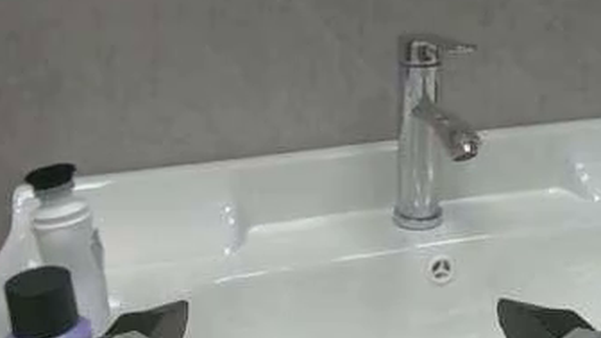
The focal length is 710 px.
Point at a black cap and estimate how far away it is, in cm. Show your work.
Position in the image: (42, 295)
Edge pixels: (9, 309), (74, 296)
Apparent size = √((74 − 9)² + (309 − 296)²) = 66 px
Physical size ≈ 3.1 cm
Distance from the camera = focal length × physical size / apparent size = 710 × 3.1 / 66 = 33.3 cm
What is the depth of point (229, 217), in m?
0.695
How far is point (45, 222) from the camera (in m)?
0.447
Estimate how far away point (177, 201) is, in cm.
69.2
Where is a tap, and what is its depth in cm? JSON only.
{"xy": [415, 197], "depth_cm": 69.2}
